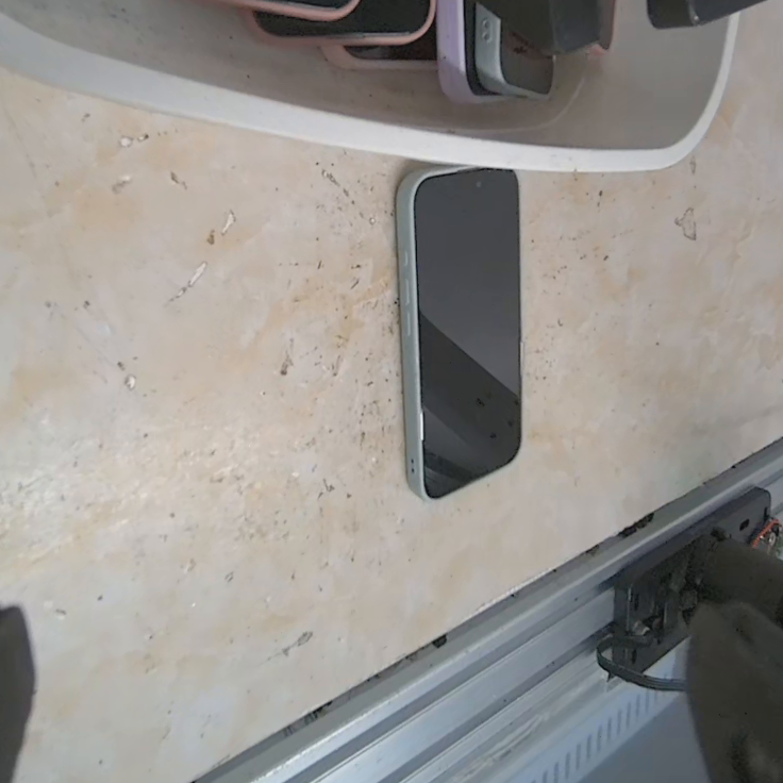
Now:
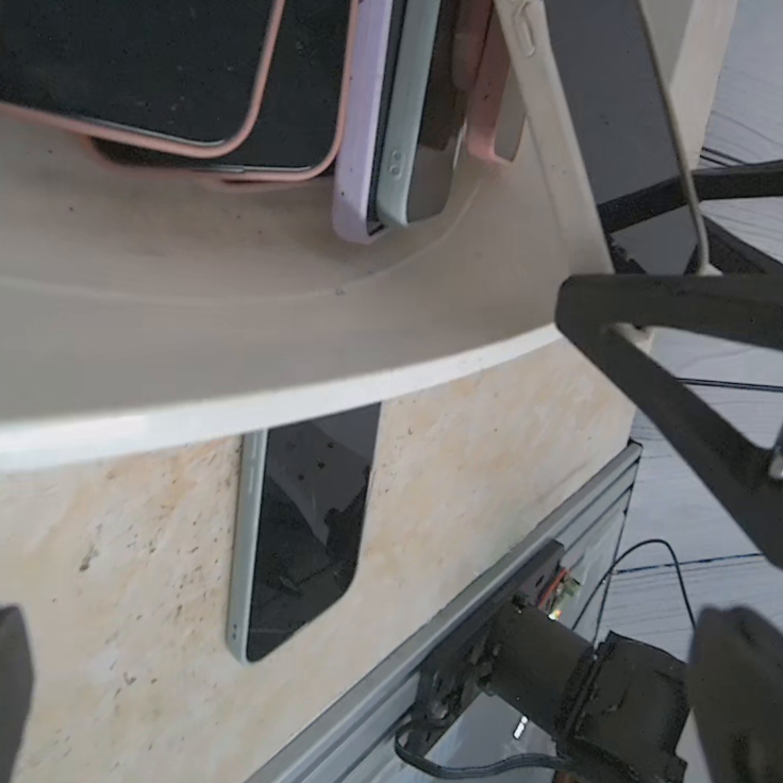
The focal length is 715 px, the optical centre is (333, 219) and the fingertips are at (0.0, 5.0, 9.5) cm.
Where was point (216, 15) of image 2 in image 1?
out of view
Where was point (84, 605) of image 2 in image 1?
[286, 406]
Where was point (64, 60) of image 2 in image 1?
out of view
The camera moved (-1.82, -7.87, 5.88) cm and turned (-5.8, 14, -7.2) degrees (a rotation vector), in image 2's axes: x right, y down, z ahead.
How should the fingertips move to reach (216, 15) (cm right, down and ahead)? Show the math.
Match in image 1: out of view, so can't triangulate
Estimated depth: about 17.4 cm
Right of the camera: about -2.9 cm
Down from the camera: about -4.7 cm
Offset = (right, down, depth) - fingertips = (-2.9, -4.7, 17.4) - (0.0, 5.0, 9.5) = (-2.9, -9.7, 7.9) cm
Between the fingers? no
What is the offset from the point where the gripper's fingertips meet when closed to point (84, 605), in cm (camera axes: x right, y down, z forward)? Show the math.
Match in image 1: (286, 406)
Lens distortion: small
Without the rotation = (286, 406) rotated by (5.8, -14, 7.2) degrees = (88, 319)
Parallax in y = 319 - 605 = -286 px
Pixels from centre = 319 - 219 = 100 px
Depth = (focal length * move down - pixels from centre * move ahead) / parallax = (715 * (-7.87) - 100 * 5.88) / (-286) = (-5627.05 - 588) / (-286) = -6215.05 / (-286) = 21.7 cm
Right of the camera: about -7.6 cm
Down from the camera: about 11.0 cm
Offset = (right, down, depth) - fingertips = (-7.6, 11.0, 21.7) - (0.0, 5.0, 9.5) = (-7.6, 6.0, 12.2) cm
Between the fingers? no
